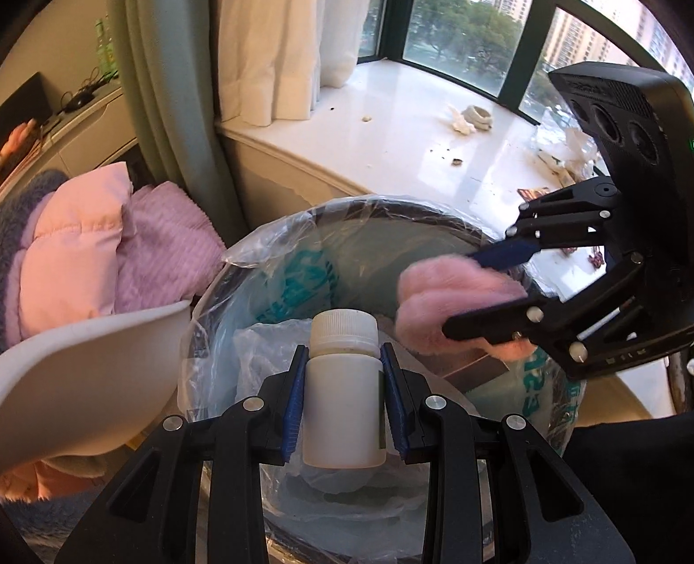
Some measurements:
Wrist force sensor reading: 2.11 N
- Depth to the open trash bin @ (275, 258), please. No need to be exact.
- 168 mm.
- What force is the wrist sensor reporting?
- The wrist sensor is reporting a force of 2.11 N.
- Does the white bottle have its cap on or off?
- The white bottle has its cap on.
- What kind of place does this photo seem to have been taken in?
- It seems to be a room in a home, next to a window with tall buildings outside.
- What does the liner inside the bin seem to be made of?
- It seems to be made of thin, see-through plastic.
